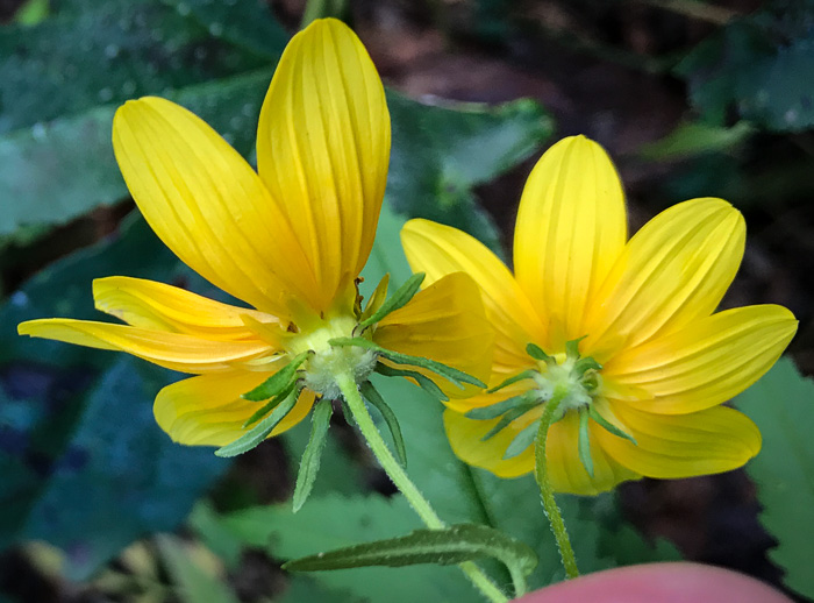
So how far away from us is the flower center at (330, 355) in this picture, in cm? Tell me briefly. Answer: The camera sees the flower center at (330, 355) at a depth of 8.9cm.
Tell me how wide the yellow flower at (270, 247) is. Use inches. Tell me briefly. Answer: To fit around the yellow flower at (270, 247), the fingers should spread 1.4in.
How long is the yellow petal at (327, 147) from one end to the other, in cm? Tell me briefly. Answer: Based on the photo, the length of the yellow petal at (327, 147) is estimated at 2.3cm.
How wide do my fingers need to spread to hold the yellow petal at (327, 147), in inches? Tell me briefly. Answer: Measured across, the yellow petal at (327, 147) comes to 0.4in.
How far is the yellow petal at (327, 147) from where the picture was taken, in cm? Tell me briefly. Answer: The distance from the camera to the yellow petal at (327, 147) is 8.5cm.
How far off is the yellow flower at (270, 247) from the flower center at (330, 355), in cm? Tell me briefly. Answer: The distance from the flower center at (330, 355) to the yellow flower at (270, 247) is 1.1cm.
